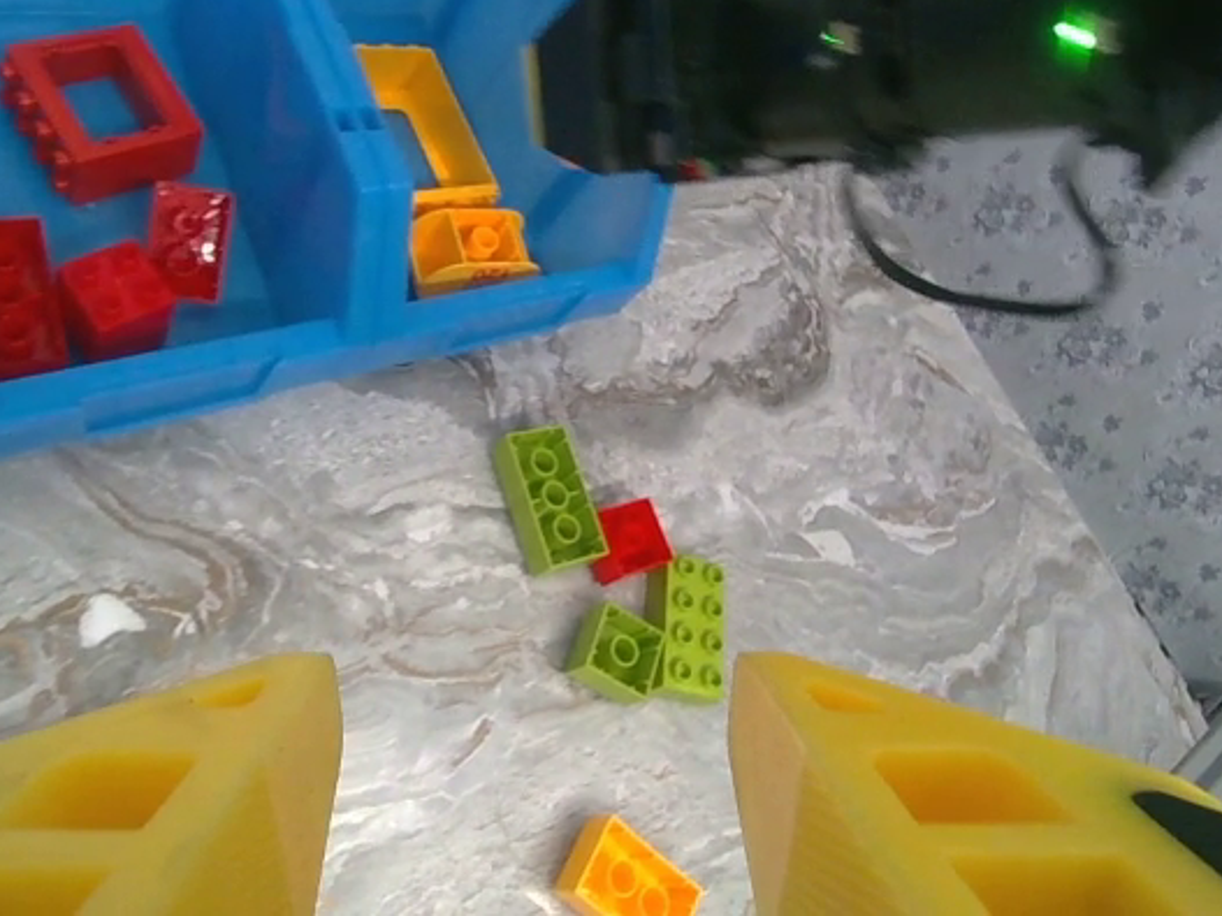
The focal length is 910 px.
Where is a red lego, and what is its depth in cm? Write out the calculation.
Location: (89, 168)
Edge pixels: (80, 34), (123, 190)
Size in pixels = √((123 − 80)² + (190 − 34)²) = 162 px
Actual size ≈ 7.2 cm
Distance from the camera = focal length × actual size / size in pixels = 910 × 7.2 / 162 = 40.4 cm
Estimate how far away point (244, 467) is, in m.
0.377
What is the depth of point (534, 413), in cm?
45.2
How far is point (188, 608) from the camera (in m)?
0.343
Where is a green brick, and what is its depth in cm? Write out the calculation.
Location: (548, 499)
Edge pixels: (526, 431), (571, 567)
Size in pixels = √((571 − 526)² + (567 − 431)²) = 143 px
Actual size ≈ 6.5 cm
Distance from the camera = focal length × actual size / size in pixels = 910 × 6.5 / 143 = 41.4 cm
